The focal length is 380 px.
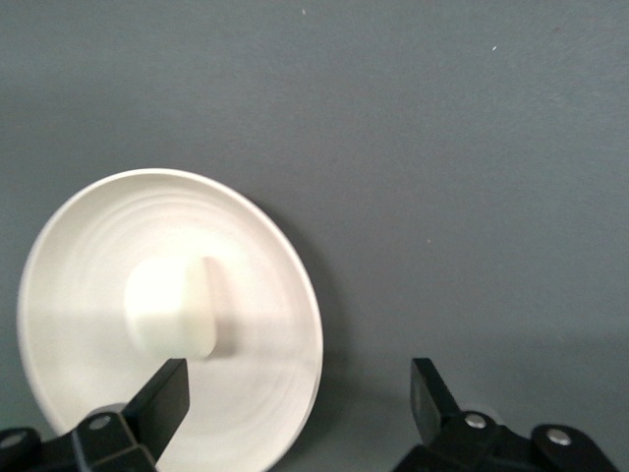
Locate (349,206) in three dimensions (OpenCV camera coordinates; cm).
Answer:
(1.8, -1.7, 21.7)

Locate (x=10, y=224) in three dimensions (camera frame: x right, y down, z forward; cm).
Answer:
(-21.0, -0.9, 25.7)

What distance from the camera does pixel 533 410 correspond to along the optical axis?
207 mm

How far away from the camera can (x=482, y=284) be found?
0.207 meters

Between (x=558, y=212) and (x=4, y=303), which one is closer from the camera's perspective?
(x=558, y=212)

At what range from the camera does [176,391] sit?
0.140 metres

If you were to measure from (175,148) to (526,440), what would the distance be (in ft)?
0.733

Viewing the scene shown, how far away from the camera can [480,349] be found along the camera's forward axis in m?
0.210

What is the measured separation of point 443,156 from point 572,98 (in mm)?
69

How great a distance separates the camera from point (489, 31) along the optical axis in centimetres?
19.8

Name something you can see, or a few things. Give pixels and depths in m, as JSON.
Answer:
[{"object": "plate", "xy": [89, 247], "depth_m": 0.235}, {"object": "bun", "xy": [169, 308], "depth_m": 0.202}]

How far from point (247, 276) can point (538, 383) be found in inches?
6.75

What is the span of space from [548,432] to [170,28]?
26.5 cm

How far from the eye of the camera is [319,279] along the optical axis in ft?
0.732

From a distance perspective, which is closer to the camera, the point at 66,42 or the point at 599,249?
the point at 599,249

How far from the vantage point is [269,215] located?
0.226 m

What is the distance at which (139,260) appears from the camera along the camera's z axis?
0.771ft

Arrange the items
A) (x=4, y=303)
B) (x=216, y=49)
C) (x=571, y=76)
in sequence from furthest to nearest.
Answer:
(x=4, y=303), (x=216, y=49), (x=571, y=76)
